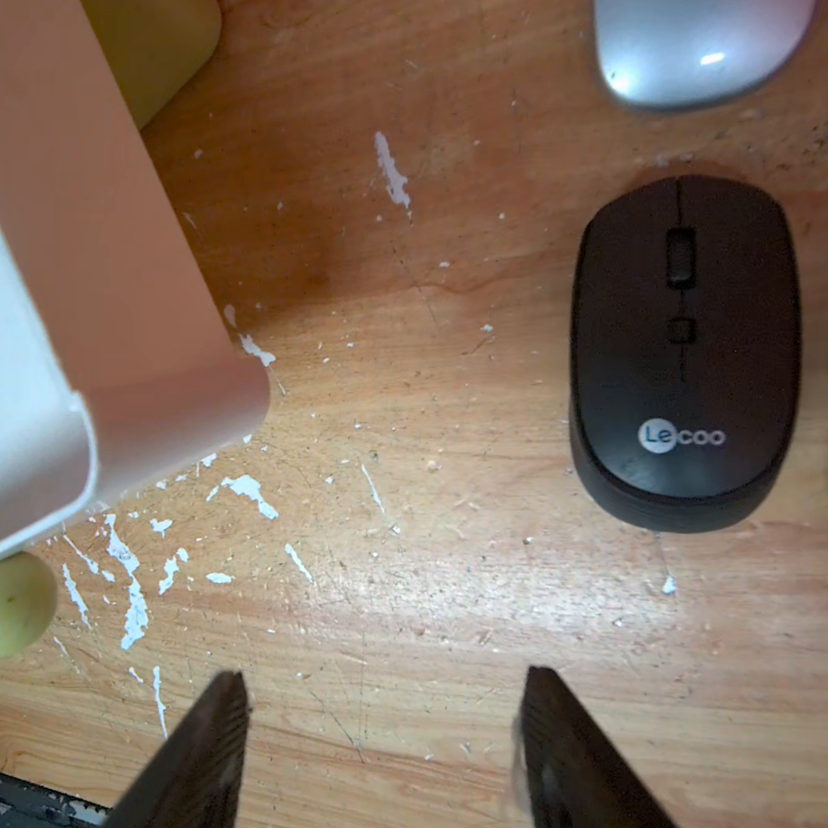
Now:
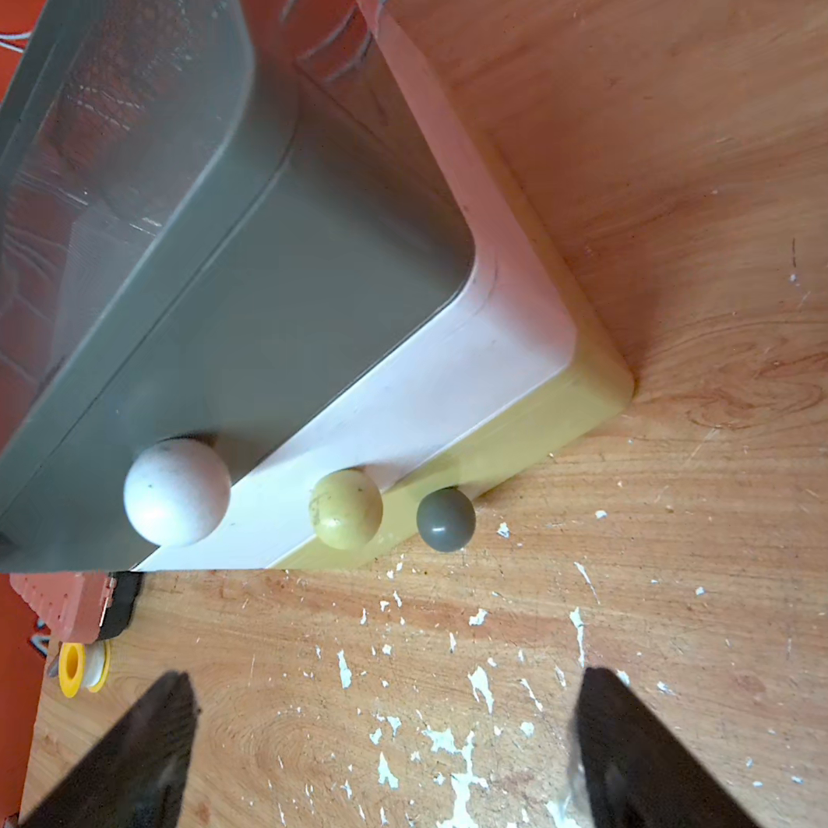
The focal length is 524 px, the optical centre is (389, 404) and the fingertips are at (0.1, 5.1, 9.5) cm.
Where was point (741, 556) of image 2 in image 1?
[308, 160]
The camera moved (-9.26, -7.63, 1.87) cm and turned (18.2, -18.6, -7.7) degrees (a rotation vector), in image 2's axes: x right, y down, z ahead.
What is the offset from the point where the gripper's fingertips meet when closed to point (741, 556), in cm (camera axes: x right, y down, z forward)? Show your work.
In image 1: (308, 160)
Lens distortion: small
With the camera's turn undone = (308, 160) rotated by (-18.2, 18.6, 7.7) degrees = (500, 344)
Parallax in x = 500 - 741 = -241 px
Pixels from centre = 500 - 389 = 111 px
Depth = (focal length × move right - pixels from centre × move ahead) / parallax = (524 × (-9.26) - 111 × 1.87) / (-241) = (-4852.24 - 207.57) / (-241) = -5059.81 / (-241) = 21.0 cm
Right of the camera ≈ 14.2 cm
Down from the camera ≈ 5.7 cm
From the fingertips = (right, down, depth) - fingertips = (14.2, 5.7, 21.0) - (0.1, 5.1, 9.5) = (14.1, 0.6, 11.5) cm
Would closing now pinch that exact spot? no
